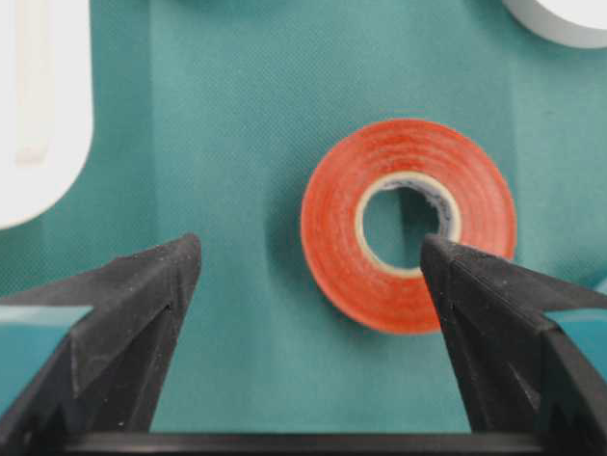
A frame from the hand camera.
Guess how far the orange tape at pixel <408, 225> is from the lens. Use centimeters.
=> 23.0
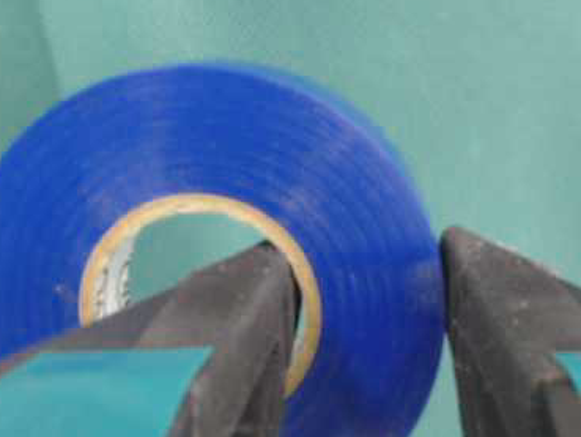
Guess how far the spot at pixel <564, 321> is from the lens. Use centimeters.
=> 10.2
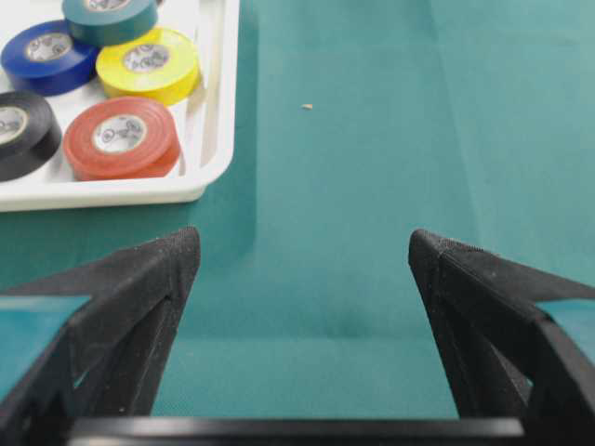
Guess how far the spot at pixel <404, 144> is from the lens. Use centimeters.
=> 40.8
